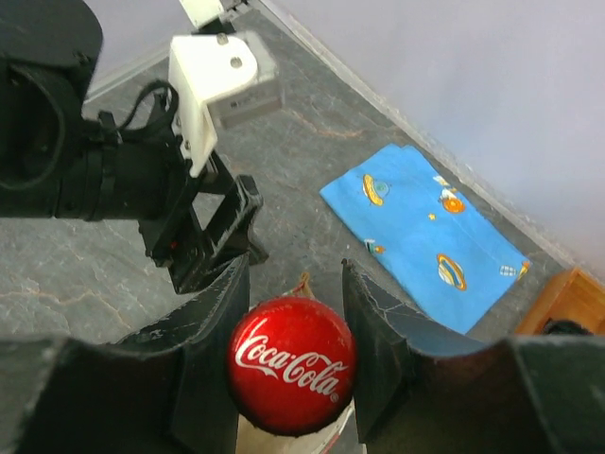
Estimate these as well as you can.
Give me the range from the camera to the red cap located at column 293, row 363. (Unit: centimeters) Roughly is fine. 9 cm
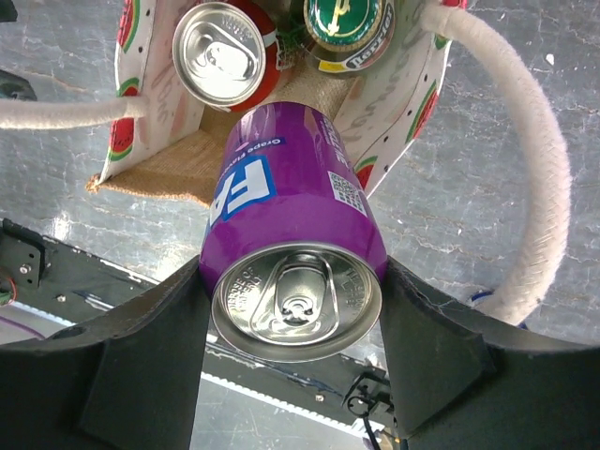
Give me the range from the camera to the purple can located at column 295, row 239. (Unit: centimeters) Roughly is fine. 10 cm
